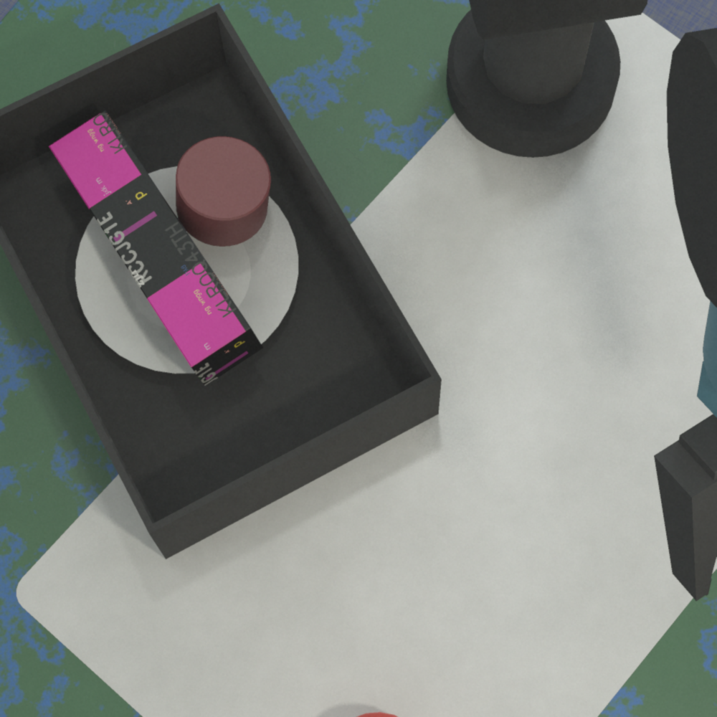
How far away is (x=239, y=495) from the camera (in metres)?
1.007

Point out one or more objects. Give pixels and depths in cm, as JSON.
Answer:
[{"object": "box", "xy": [156, 249], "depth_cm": 105.1}]

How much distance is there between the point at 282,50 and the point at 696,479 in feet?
2.043

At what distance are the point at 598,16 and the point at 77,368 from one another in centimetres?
40.6

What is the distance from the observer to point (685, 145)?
54.3cm

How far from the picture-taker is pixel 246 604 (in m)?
1.042

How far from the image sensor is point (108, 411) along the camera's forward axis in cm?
108.1

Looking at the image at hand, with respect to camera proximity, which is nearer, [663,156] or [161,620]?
[161,620]

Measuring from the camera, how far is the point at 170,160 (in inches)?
44.80

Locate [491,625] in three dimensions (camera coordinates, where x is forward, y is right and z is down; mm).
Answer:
(1034, 84, 168)

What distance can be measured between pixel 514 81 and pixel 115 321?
308 millimetres

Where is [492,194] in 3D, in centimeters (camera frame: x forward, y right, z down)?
(112.8, 9.2, -11.2)

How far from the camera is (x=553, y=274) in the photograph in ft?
3.636

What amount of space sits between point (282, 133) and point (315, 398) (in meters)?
0.176

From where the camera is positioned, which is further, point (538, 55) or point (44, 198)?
point (44, 198)

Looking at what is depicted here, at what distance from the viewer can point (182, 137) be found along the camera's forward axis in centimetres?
114.3

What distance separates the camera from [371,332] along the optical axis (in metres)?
1.095

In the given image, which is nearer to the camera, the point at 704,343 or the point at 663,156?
the point at 704,343
